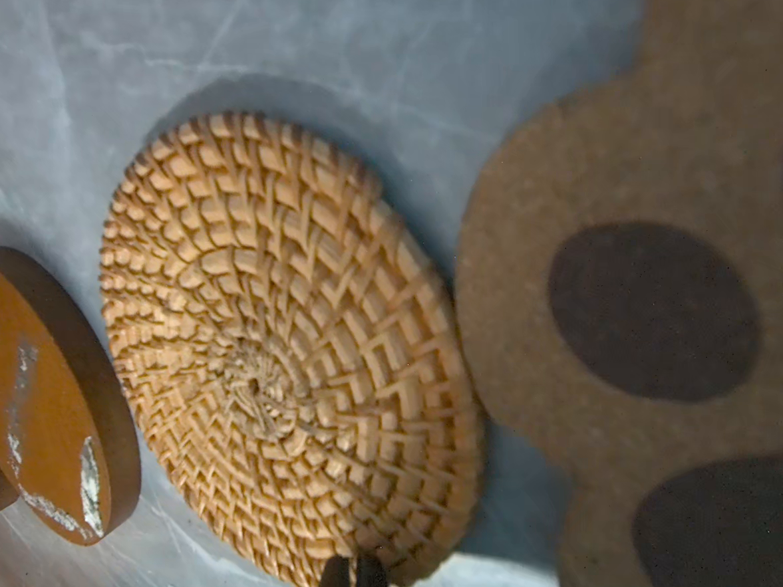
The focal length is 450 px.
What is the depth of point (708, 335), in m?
0.053
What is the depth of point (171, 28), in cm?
9.0
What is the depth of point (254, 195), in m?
0.084
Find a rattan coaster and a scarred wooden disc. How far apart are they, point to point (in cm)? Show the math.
Rattan coaster: at (284, 345), depth ≈ 9.0 cm
Scarred wooden disc: at (31, 361), depth ≈ 14.6 cm
Offset in the image plane ≈ 9.2 cm
Depth offset = 14.6 - 9.0 = 5.6 cm
Distance = √(offset in the image plane² + depth offset²) = √(9.2² + 5.6²) = 10.8 cm
